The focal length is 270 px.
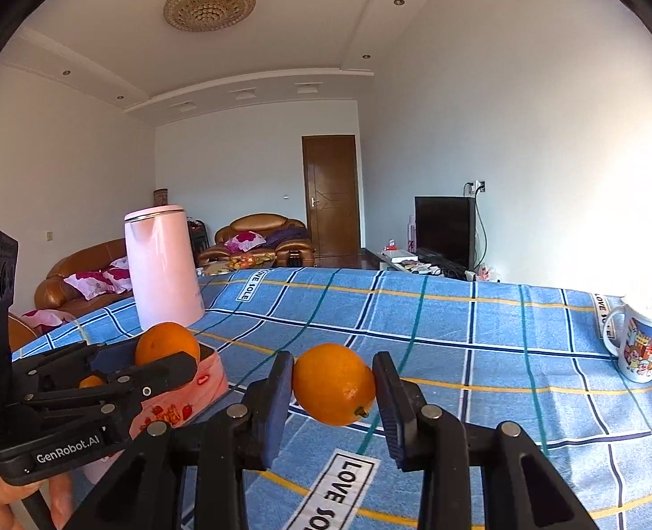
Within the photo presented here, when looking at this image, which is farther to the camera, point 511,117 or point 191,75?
point 191,75

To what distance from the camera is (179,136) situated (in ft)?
12.60

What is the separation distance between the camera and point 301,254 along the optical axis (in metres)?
3.48

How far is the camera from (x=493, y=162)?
1321mm

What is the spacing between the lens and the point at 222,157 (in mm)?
4055

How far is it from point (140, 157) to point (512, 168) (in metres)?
4.75

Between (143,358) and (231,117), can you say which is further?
(231,117)

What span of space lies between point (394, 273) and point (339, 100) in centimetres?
464.5

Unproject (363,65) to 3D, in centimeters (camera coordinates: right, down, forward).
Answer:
(47.9, -268.3, 291.4)

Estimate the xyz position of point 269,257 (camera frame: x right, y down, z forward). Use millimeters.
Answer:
(-673, -92, 3224)

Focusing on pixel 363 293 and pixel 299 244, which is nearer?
pixel 363 293

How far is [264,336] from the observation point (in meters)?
0.39

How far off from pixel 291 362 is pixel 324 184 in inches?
179.71

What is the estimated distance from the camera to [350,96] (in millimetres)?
3951

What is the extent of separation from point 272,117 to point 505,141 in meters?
3.86

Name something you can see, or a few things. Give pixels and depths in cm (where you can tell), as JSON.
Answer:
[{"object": "box", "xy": [203, 377], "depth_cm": 23.6}, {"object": "printed mug", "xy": [641, 342]}]

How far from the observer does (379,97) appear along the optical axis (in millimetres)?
3088

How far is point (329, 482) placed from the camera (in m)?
0.15
